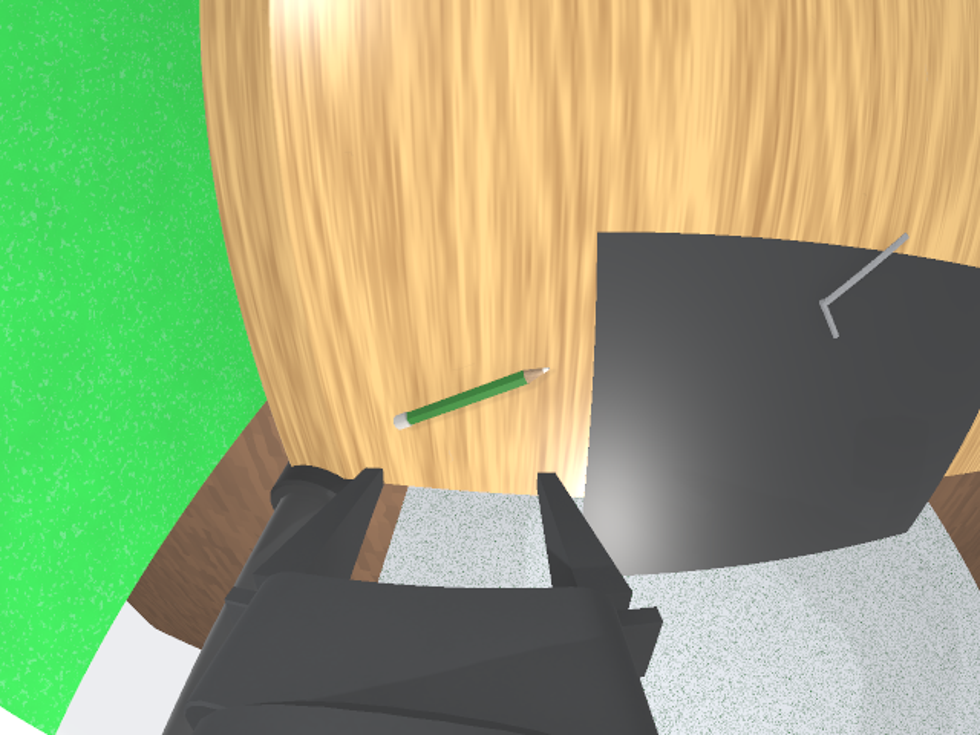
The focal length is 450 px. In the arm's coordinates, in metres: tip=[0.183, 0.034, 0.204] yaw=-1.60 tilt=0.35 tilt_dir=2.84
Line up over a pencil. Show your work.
Pencil: pixel (467, 397)
Going straight down, the gripper lands at: (489, 339)
Offset right in the image ≈ -0.012 m
Offset up in the image ≈ -0.036 m
Image right, in the arm's axes = (cos(yaw), sin(yaw)) = (cos(-1.60), sin(-1.60)) = (-0.029, -1.000)
Image up, in the arm's axes = (-sin(yaw), cos(yaw)) = (1.000, -0.029)
Move = offset right × image right + offset up × image up = -0.012 × (-0.029, -1.000) + (-0.036) × (1.000, -0.029) = (-0.036, 0.013) m
New position = tip + move = (0.183, 0.034) + (-0.036, 0.013) = (0.147, 0.047) m
Distance to move = √((-0.036)² + 0.013²) = 0.038 m
Lined up before moving (within 0.02 m)? 0.038 ≥ 0.02, so no
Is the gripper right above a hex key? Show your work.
Hex key: pixel (856, 279)
Going straight down, the gripper lands at: (489, 339)
Offset right in the image ≈ 0.226 m
Offset up in the image ≈ 0.066 m
Image right, in the arm's axes = (cos(yaw), sin(yaw)) = (cos(-1.60), sin(-1.60)) = (-0.029, -1.000)
Image up, in the arm's axes = (-sin(yaw), cos(yaw)) = (1.000, -0.029)
Move = offset right × image right + offset up × image up = 0.226 × (-0.029, -1.000) + 0.066 × (1.000, -0.029) = (0.059, -0.228) m
New position = tip + move = (0.183, 0.034) + (0.059, -0.228) = (0.242, -0.194) m
Distance to move = √(0.059² + (-0.228)²) = 0.236 m
Lined up (within 0.02 m)? 0.236 ≥ 0.02, so no
